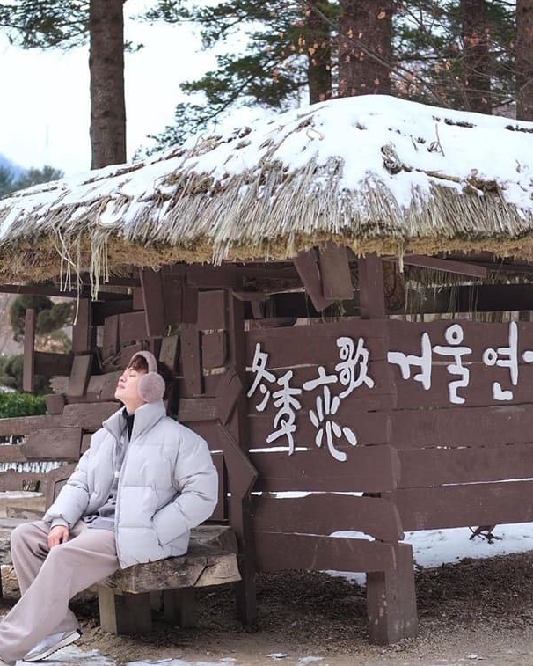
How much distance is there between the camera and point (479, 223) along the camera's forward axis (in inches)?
213

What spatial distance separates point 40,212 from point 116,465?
5.48 ft

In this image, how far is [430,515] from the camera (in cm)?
607

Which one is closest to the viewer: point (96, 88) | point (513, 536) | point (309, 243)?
point (309, 243)

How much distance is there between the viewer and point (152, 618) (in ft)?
21.4

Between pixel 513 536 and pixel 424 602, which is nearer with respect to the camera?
pixel 424 602

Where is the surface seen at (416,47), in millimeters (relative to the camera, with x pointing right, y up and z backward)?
(1846, 3507, -13698)

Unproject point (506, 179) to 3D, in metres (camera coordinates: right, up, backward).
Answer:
(1.21, 0.78, -5.62)

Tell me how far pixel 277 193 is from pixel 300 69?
30.5 ft

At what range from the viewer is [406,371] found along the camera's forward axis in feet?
19.7

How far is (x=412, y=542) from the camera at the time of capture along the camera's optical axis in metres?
8.84

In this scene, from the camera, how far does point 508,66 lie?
1111 centimetres

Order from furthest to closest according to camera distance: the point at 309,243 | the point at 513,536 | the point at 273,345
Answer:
the point at 513,536, the point at 273,345, the point at 309,243

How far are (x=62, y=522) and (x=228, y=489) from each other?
1.23 meters

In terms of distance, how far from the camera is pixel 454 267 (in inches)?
256

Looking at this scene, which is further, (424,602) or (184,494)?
(424,602)

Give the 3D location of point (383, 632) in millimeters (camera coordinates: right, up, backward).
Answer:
(625, -1591, -5886)

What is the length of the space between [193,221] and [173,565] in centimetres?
177

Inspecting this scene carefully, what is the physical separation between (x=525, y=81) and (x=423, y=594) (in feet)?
17.6

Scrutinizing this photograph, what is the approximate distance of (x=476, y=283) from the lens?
24.4ft

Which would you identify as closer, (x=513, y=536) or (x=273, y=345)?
(x=273, y=345)

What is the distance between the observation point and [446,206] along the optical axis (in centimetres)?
539

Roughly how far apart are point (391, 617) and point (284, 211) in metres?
2.23
